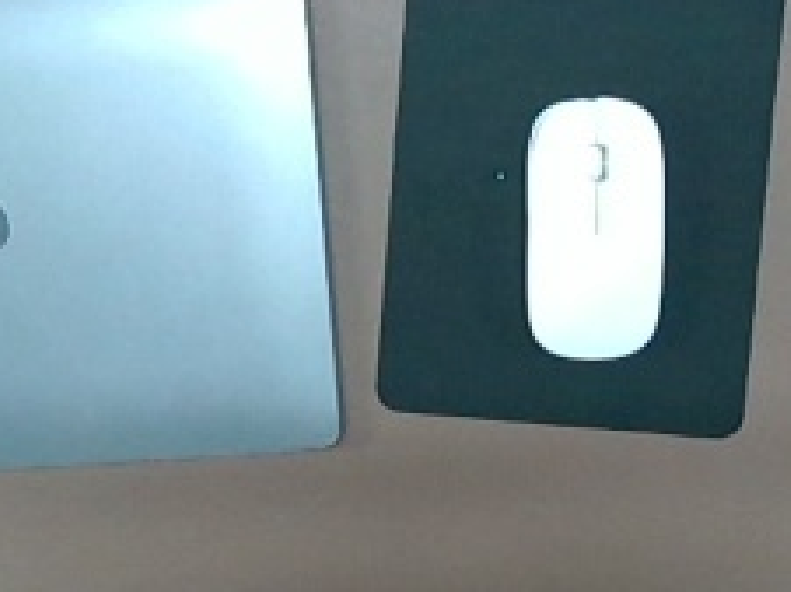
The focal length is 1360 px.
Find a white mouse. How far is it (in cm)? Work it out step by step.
Pixel: (596, 145)
Endpoints: (595, 99), (595, 359)
Size in the image = 359 - 99 = 260 px
True size ≈ 11.1 cm
Depth = focal length * true size / size in the image = 1360 * 11.1 / 260 = 58.1 cm
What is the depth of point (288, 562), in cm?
60.9
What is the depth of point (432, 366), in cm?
60.0
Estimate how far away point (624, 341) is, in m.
0.583
